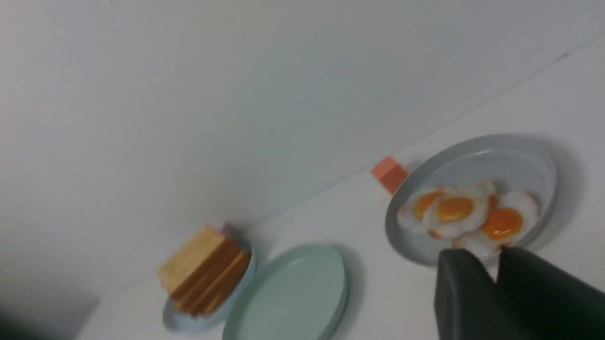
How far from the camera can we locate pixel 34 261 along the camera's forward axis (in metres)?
0.939

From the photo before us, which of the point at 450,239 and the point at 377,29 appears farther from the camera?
the point at 377,29

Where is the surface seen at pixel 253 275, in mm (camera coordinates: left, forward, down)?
(85, 628, 143)

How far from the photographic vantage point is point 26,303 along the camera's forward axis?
1051 mm

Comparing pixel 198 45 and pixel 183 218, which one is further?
pixel 183 218

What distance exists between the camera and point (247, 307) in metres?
0.573

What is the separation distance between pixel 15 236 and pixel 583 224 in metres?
1.000

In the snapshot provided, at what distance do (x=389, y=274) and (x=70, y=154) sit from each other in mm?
571

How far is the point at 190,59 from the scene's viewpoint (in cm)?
58.9

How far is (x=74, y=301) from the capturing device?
102.1cm

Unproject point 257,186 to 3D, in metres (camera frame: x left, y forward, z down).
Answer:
(0.091, 0.727, 0.014)

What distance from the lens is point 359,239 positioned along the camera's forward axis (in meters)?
0.538

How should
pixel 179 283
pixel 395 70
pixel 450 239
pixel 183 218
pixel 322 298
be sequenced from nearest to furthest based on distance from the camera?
pixel 450 239 < pixel 322 298 < pixel 395 70 < pixel 179 283 < pixel 183 218

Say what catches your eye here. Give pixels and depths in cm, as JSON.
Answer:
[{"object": "eggs", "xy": [456, 209], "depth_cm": 44.7}]

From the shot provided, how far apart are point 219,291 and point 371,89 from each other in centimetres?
36.5

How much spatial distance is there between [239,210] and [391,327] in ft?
1.371

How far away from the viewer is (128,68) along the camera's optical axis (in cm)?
61.0

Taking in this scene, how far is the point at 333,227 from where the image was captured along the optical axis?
1.937ft
